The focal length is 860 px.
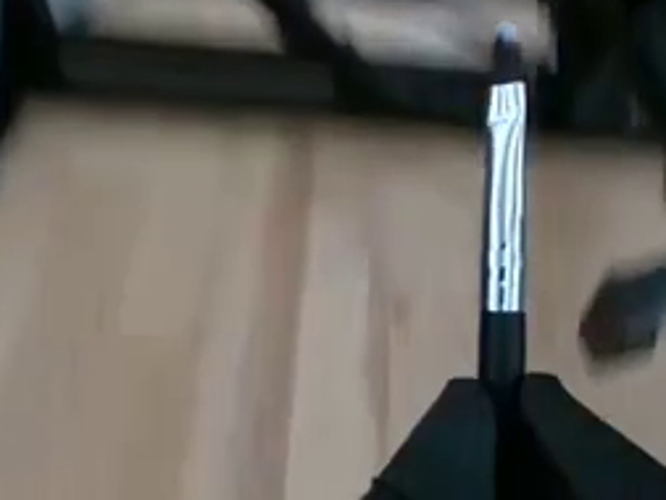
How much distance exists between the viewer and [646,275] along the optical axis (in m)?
0.279

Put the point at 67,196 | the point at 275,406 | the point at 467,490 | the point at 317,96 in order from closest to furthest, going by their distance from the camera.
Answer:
the point at 467,490, the point at 275,406, the point at 67,196, the point at 317,96

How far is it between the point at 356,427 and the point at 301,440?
26mm

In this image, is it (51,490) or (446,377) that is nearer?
(51,490)

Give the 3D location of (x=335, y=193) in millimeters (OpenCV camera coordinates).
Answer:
(3, -33, 507)

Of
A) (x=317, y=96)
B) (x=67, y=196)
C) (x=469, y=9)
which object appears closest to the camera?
(x=67, y=196)

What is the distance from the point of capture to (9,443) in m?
0.386

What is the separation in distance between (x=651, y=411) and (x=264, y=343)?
195 mm

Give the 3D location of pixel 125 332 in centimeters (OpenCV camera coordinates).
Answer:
(-10.1, 4.1, 43.0)

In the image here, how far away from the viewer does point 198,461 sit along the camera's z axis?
0.383 metres

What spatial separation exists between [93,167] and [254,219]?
102mm

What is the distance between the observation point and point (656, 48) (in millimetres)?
328

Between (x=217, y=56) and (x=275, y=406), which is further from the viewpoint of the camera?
(x=217, y=56)

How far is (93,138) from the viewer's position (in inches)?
20.93

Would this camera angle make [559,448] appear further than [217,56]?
No

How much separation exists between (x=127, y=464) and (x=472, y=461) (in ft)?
1.076

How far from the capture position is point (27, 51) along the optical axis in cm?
52.9

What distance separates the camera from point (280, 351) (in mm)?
426

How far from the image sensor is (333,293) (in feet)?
1.488

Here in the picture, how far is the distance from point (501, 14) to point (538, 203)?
199mm

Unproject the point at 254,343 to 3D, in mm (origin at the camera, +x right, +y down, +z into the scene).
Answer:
(-38, 47, 429)

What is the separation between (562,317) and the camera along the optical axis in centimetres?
45.0

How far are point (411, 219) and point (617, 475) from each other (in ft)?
1.393
